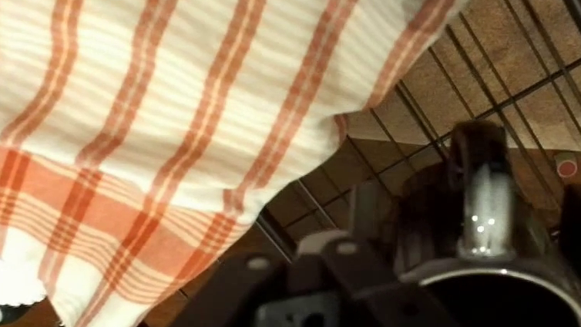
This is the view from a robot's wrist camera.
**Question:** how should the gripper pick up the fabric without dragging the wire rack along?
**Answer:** pinch a loose fold and lift it slowly so it doesn't snag on the wires.

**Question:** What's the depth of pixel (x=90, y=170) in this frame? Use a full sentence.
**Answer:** Pixel (x=90, y=170) has a depth from the camera of 25.6 cm.

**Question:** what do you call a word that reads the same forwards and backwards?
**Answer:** a palindrome

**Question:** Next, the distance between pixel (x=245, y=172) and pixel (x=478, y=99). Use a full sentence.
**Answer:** A string stretched from pixel (x=245, y=172) to pixel (x=478, y=99) would measure 35.6 cm.

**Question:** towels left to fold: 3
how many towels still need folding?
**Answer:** there are 3 towels left to fold.

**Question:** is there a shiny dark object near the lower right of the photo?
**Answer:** yes, there is

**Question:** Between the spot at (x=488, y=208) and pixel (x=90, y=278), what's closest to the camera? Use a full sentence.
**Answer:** Checking the spot at (x=488, y=208) against pixel (x=90, y=278), the one with less depth is the spot at (x=488, y=208).

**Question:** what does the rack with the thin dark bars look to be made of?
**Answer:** it looks like it's made of metal wire.

